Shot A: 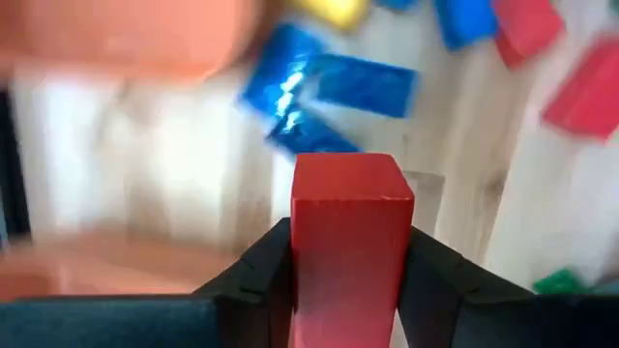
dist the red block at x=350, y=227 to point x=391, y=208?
A string stretched from the red block at x=350, y=227 to point x=391, y=208 would measure 0.4 in.
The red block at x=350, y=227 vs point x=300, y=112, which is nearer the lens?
Of the red block at x=350, y=227 and point x=300, y=112, the lower depth value goes to the red block at x=350, y=227.
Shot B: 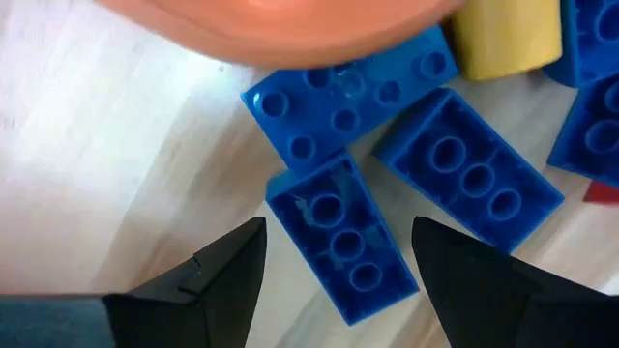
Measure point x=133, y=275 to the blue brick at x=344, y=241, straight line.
The distance from point x=133, y=275 to the blue brick at x=344, y=241 is 3.6 in.
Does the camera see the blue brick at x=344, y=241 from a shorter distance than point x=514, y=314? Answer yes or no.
no
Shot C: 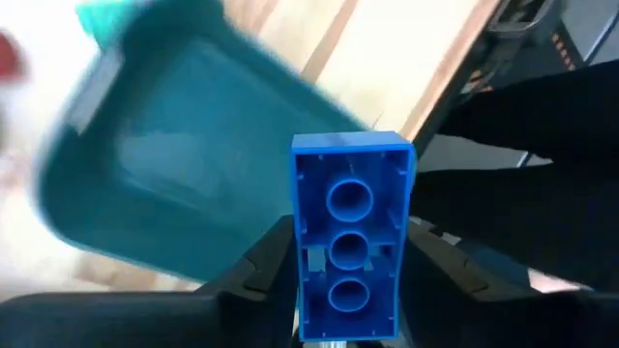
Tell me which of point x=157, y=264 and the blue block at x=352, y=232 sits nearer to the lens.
Of point x=157, y=264 and the blue block at x=352, y=232, nearest the camera position is the blue block at x=352, y=232.
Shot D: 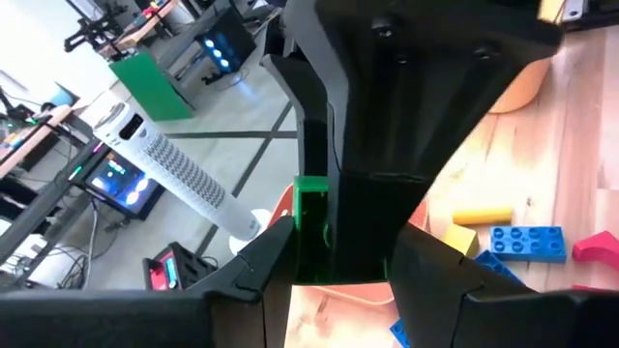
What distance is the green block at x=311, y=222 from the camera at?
The green block at x=311, y=222 has a depth from the camera of 4.0 in.
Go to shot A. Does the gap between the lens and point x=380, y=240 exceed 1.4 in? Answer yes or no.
yes
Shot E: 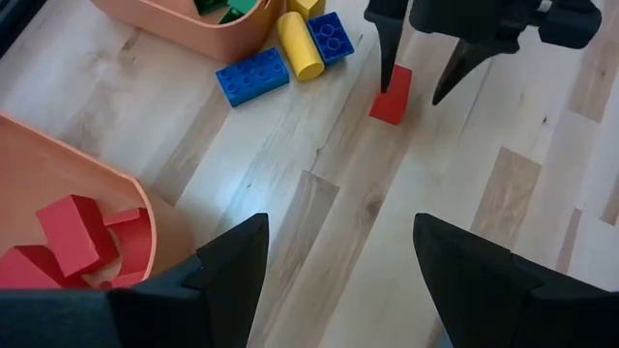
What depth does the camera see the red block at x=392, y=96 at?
The depth at the red block at x=392, y=96 is 12.6 in.
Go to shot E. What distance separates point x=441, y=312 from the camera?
Looking through the camera, point x=441, y=312 is about 3.5 in away.
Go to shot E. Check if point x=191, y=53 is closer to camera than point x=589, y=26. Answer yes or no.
no
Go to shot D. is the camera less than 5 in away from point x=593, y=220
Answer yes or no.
no
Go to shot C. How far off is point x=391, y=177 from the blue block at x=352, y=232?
A straight line from the blue block at x=352, y=232 to point x=391, y=177 would be 0.7 in long.
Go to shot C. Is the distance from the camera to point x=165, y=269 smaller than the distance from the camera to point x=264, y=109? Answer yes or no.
yes
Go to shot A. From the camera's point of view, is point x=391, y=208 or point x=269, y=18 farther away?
Of the pair point x=269, y=18 and point x=391, y=208, the one farther out is point x=269, y=18.
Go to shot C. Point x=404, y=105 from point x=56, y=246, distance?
Measured in 3D, the distance from point x=404, y=105 to point x=56, y=246 is 12.3 in.
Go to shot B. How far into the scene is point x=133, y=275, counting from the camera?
The picture puts point x=133, y=275 at a depth of 5.1 in.
